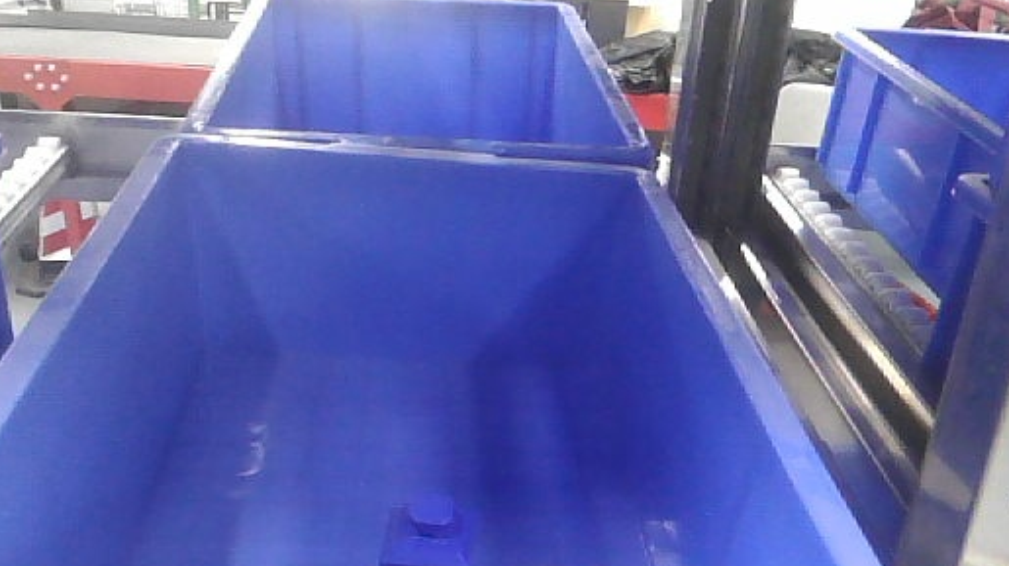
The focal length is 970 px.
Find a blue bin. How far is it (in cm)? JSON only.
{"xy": [479, 75], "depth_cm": 110.9}
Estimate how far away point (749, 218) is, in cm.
106.3
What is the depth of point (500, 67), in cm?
110.9
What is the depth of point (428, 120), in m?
1.115
